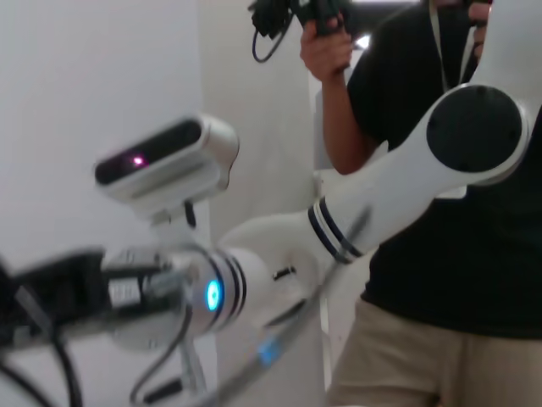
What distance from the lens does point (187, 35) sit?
0.724 m

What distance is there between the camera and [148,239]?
713mm

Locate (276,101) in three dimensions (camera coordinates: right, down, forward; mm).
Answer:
(34, -318, 1570)

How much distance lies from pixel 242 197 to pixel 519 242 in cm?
81.3

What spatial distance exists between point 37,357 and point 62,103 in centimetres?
33.7

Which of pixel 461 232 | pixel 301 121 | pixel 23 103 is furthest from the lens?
pixel 301 121

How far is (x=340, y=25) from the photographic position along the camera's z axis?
2.569 feet

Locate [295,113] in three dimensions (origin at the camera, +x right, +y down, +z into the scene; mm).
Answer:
(96, -290, 1616)

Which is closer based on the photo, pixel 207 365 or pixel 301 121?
pixel 207 365

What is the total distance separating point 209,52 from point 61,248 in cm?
89.4

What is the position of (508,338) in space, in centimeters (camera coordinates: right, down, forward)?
(37.0, 20.3, 79.4)

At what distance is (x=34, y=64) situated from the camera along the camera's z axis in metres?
0.684

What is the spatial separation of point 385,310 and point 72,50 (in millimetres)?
649

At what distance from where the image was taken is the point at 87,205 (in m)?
0.698

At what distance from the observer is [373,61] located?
0.860 m

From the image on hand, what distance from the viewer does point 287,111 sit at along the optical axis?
1.592 meters

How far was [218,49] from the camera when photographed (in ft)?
4.847

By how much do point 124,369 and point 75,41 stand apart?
445mm

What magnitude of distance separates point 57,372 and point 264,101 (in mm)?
1047

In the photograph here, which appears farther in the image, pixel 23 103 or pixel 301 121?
pixel 301 121

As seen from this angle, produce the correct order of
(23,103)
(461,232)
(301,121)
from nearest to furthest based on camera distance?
(23,103)
(461,232)
(301,121)

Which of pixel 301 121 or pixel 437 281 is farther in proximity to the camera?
pixel 301 121

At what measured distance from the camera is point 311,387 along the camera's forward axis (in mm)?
1603
